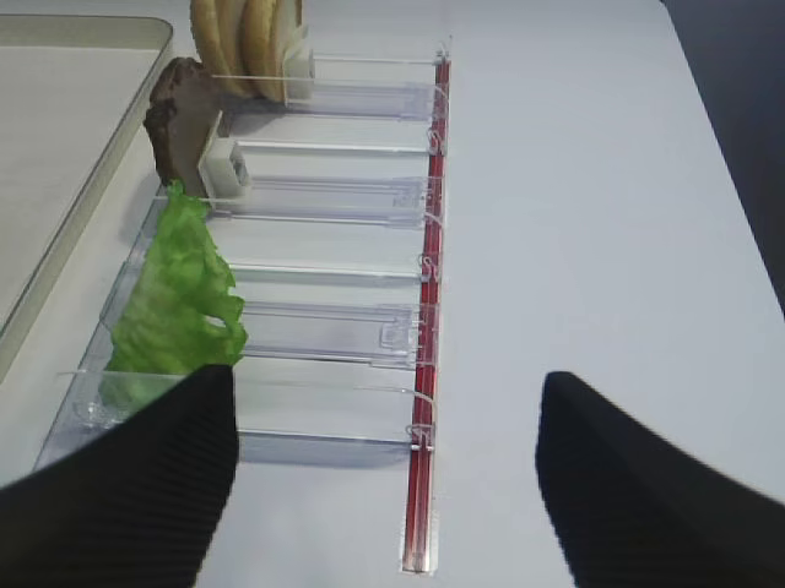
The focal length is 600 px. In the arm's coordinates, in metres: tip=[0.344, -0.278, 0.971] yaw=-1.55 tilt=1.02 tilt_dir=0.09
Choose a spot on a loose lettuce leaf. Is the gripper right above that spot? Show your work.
Loose lettuce leaf: pixel (171, 308)
Spot straight below the gripper: (434, 571)
Gap right in the image ≈ -0.117 m
Gap up in the image ≈ 0.103 m
Image right, in the arm's axes = (cos(yaw), sin(yaw)) = (cos(-1.55), sin(-1.55)) = (0.021, -1.000)
Image up, in the arm's axes = (-sin(yaw), cos(yaw)) = (1.000, 0.021)
Move = gap right × image right + gap up × image up = -0.117 × (0.021, -1.000) + 0.103 × (1.000, 0.021) = (0.101, 0.119) m
Target = tip + move = (0.344, -0.278) + (0.101, 0.119) = (0.445, -0.159) m
Length of the move = √(0.101² + 0.119²) = 0.156 m
Lined up (within 0.02 m)? 0.156 ≥ 0.02, so no
